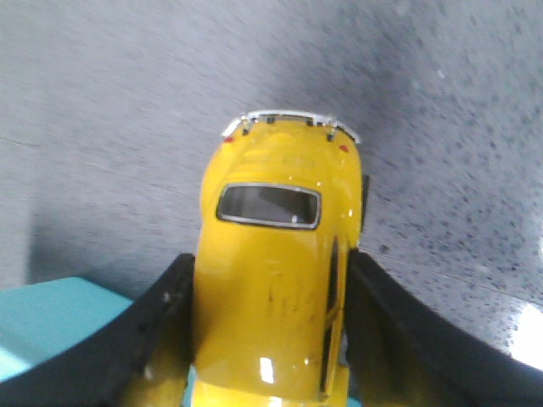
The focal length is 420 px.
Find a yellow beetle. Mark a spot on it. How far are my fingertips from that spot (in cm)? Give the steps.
Where the fingertips would meet: pixel (270, 305), depth ≈ 11.6 cm
Yellow beetle: pixel (282, 186), depth ≈ 10.2 cm
Ahead = object depth - fingertip depth = 10.2 - 11.6 = -1.4 cm
Right of the fingertips ≈ 0.3 cm
Down from the fingertips ≈ -3.3 cm
Straight-line distance = √(ahead² + right² + down²) = √((-1.4)² + 0.3² + (-3.3)²) = 3.6 cm
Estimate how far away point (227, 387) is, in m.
0.10
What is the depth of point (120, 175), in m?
0.28
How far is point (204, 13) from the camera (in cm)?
24.8
